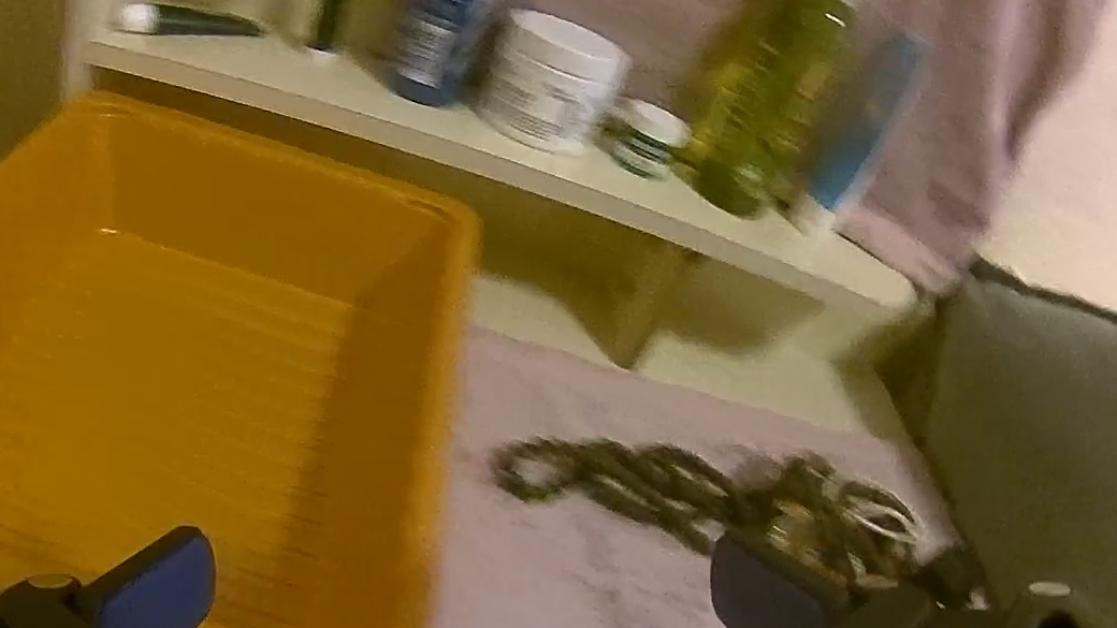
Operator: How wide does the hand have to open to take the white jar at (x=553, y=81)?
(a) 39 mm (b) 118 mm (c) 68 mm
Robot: (c) 68 mm
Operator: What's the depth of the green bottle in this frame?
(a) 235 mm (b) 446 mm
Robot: (b) 446 mm
